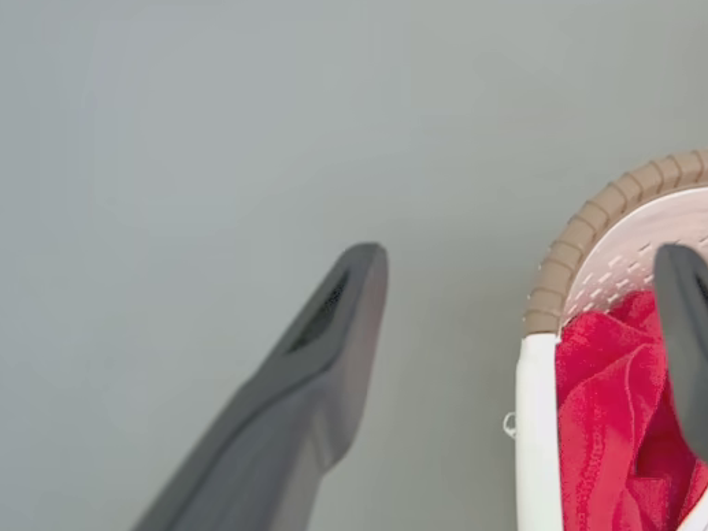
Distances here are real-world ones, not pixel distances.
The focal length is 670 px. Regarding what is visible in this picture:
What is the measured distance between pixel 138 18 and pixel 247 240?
0.144 meters

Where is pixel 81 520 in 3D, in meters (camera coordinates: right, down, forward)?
(-0.108, 0.103, 0.298)

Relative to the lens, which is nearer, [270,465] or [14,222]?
[270,465]

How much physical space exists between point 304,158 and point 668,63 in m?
0.220

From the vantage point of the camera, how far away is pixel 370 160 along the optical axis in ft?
1.138

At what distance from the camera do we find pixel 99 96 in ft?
1.189

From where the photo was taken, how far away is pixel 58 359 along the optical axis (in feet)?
1.049

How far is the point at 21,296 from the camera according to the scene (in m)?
0.330

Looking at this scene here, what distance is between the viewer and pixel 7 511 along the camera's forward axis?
0.300 metres

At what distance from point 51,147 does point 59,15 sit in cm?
8.0

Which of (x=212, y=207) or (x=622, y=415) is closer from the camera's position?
(x=622, y=415)

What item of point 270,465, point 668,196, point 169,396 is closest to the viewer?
point 270,465

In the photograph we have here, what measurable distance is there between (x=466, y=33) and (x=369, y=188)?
11.3cm

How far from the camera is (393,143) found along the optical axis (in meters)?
0.350

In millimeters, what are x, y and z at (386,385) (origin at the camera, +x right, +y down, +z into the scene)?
(15, 54, 310)

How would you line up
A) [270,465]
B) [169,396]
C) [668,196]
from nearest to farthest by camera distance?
[270,465] → [668,196] → [169,396]

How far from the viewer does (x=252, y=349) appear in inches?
12.50

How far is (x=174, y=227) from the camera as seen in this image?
1.109 ft

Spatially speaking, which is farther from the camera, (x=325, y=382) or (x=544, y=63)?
(x=544, y=63)

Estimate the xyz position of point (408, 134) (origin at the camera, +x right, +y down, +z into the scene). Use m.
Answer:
(0.028, -0.070, 0.351)

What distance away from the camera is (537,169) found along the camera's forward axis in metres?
0.343

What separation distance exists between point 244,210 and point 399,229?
0.247 feet

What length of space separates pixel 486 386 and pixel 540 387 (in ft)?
0.503
